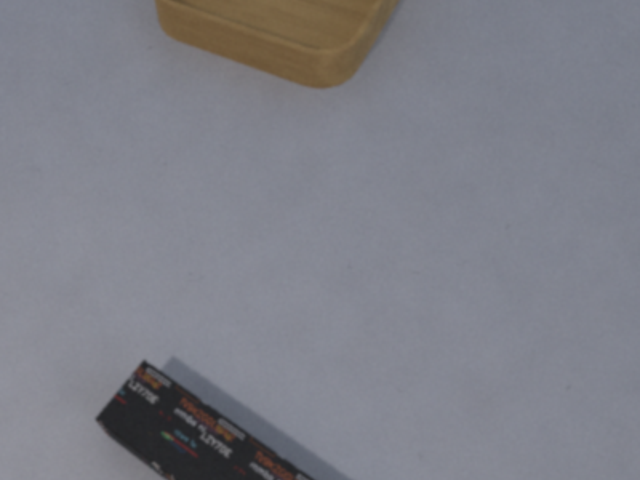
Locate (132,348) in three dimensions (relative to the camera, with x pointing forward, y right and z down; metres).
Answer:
(0.517, -0.133, 0.077)

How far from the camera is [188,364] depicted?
514mm

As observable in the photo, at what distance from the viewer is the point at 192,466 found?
44.0 centimetres

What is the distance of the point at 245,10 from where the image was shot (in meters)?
0.681

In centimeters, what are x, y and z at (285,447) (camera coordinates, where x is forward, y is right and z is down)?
(48.8, -2.3, 13.7)

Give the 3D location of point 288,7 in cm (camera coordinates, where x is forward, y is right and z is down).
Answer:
(68.4, -3.0, -20.4)

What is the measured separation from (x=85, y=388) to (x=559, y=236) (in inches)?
14.08

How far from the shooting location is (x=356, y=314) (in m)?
0.539

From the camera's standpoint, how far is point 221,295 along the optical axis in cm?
54.2

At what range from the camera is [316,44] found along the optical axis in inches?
26.08

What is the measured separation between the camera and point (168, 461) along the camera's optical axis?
17.35 inches

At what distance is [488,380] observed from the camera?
519 millimetres

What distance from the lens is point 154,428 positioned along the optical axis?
45.1 centimetres
